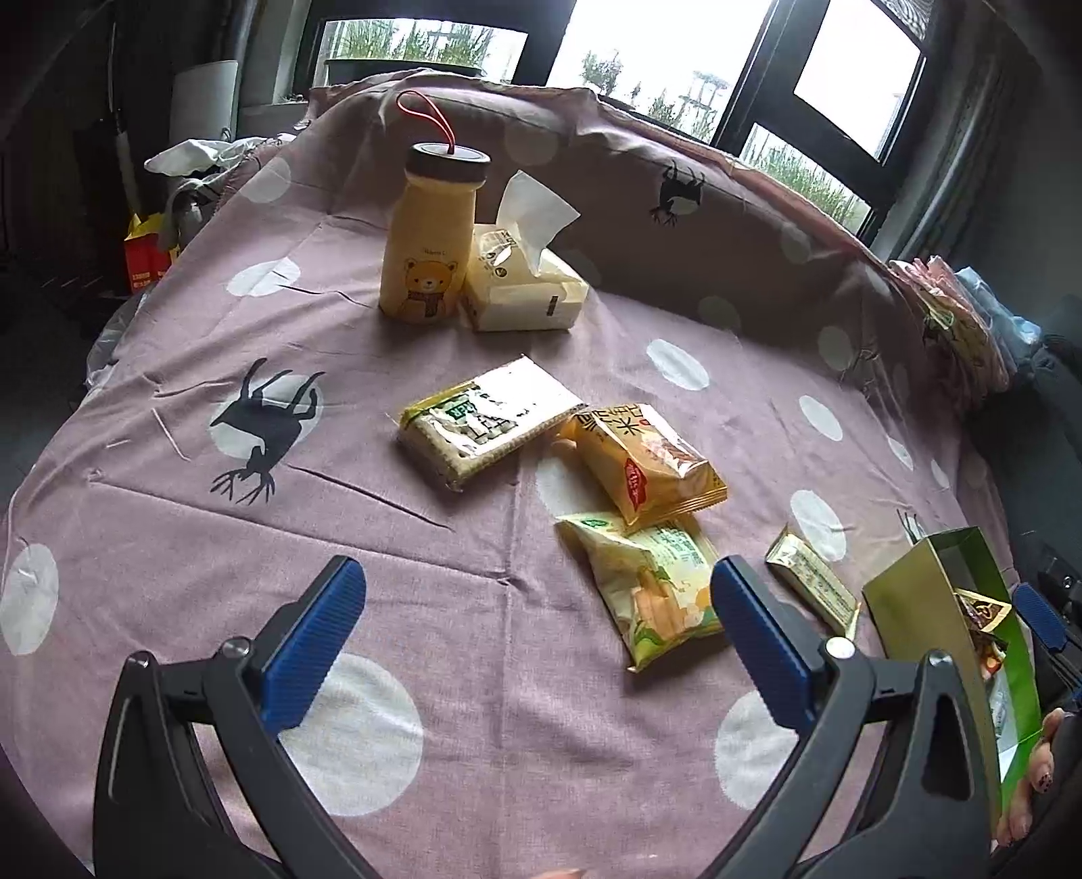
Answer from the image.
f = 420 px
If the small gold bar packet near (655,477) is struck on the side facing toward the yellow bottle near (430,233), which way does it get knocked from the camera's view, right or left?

Right

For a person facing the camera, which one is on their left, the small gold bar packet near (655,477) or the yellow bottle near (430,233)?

The small gold bar packet

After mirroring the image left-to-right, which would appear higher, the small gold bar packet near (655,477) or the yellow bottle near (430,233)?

The yellow bottle

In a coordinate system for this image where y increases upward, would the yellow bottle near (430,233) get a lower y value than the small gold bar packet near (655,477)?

No

